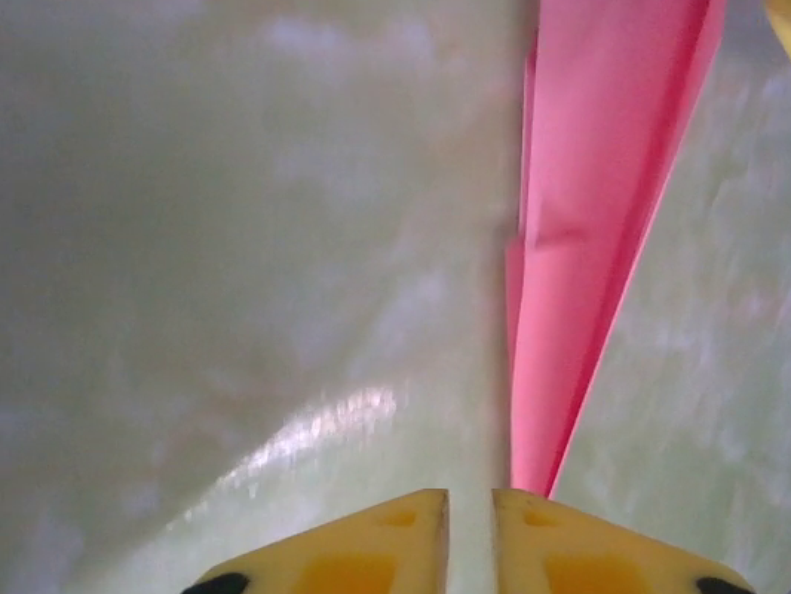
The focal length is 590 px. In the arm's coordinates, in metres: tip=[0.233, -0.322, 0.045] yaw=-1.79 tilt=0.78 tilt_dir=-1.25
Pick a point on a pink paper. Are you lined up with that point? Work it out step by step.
Pink paper: at (629, 9)
Spot straight below the gripper: (367, 425)
Gap right in the picture ~ 0.075 m
Gap up in the picture ~ 0.097 m
Picture right, in the arm's axes = (cos(yaw), sin(yaw)) = (cos(-1.79), sin(-1.79)) = (-0.217, -0.976)
Picture up, in the arm's axes = (-sin(yaw), cos(yaw)) = (0.976, -0.217)
Move = gap right * picture right + gap up * picture up = 0.075 * (-0.217, -0.976) + 0.097 * (0.976, -0.217) = (0.078, -0.094) m
Target = tip + move = (0.233, -0.322) + (0.078, -0.094) = (0.311, -0.416) m
Length of the move = sqrt(0.078**2 + (-0.094)**2) = 0.122 m
Lined up (within 0.02 m)? 0.122 >= 0.02, so no
